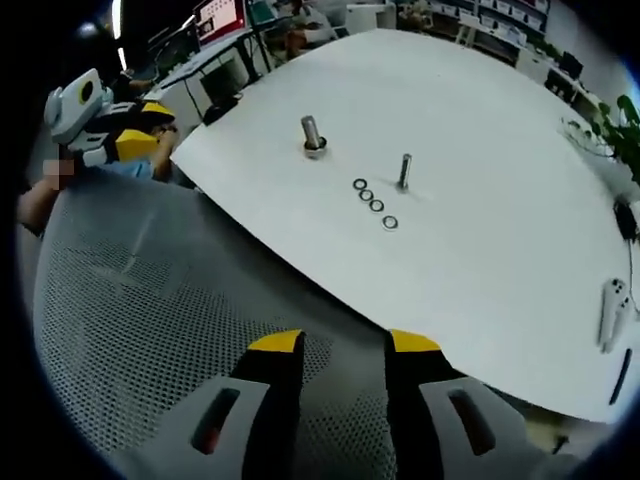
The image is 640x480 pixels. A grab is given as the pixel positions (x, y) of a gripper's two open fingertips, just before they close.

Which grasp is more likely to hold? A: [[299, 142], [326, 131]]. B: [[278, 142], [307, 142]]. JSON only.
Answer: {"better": "A", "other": "slips"}

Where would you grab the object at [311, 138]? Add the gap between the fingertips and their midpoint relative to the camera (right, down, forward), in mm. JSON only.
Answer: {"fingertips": [[296, 140], [328, 131]], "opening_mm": 46, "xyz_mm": [-33, -146, 276]}

